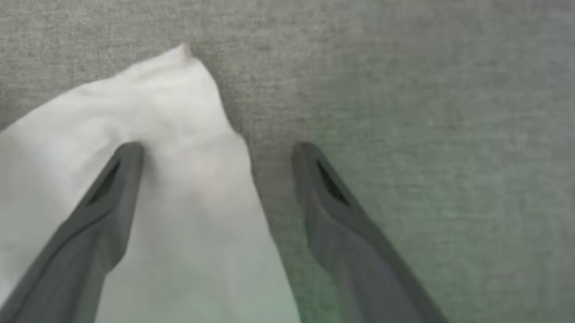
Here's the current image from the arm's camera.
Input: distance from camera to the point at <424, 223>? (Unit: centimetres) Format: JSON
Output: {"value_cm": 10.4}
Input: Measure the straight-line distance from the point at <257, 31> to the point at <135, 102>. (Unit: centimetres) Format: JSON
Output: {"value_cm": 3.8}
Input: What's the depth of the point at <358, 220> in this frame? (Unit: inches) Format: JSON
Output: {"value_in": 3.3}
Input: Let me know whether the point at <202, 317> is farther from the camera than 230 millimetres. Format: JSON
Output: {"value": false}
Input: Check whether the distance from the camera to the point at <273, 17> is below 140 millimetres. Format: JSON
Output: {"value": true}
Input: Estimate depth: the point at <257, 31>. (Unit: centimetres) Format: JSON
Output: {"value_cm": 9.9}
